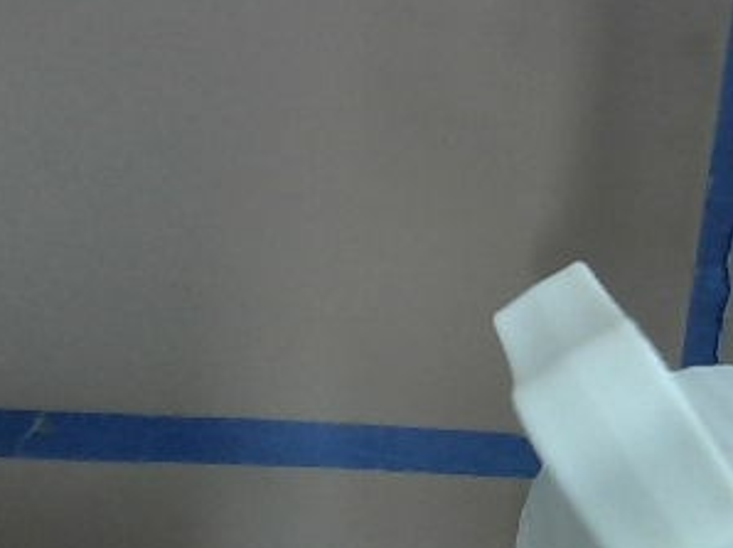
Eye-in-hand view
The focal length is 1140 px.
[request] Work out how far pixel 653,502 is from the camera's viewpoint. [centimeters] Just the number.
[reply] 13.6
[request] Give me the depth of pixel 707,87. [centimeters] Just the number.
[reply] 24.2
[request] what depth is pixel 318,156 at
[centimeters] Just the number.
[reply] 23.2
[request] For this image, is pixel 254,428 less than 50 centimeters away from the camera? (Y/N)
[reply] Y
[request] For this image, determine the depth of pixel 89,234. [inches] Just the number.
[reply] 9.0
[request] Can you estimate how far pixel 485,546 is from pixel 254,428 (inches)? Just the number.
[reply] 2.2
